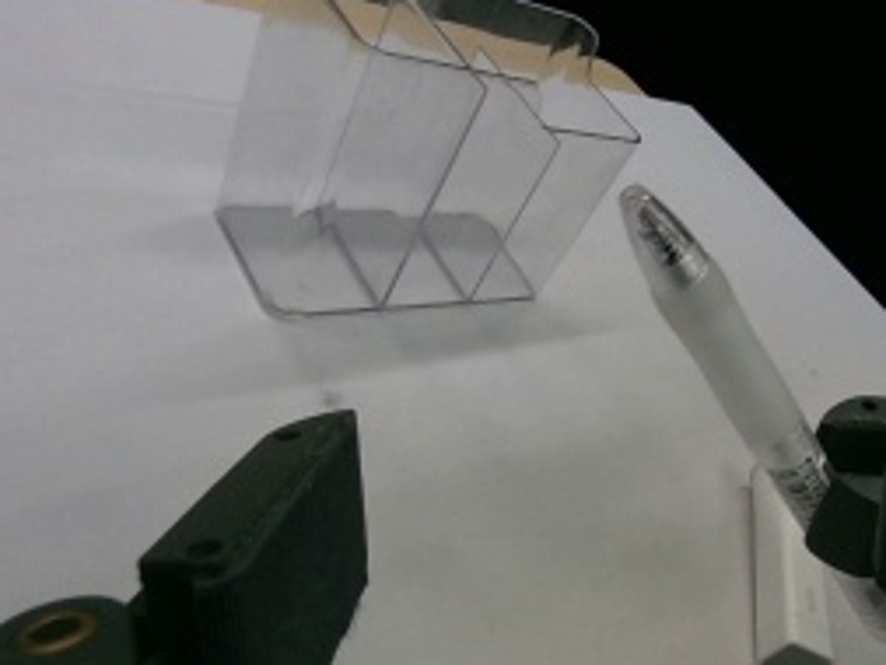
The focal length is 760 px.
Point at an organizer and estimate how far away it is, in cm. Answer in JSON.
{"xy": [432, 145], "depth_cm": 23.2}
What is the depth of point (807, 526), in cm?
15.3
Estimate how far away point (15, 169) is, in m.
0.25
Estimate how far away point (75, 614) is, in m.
0.06
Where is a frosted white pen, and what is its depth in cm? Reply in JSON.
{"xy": [691, 288], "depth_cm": 11.8}
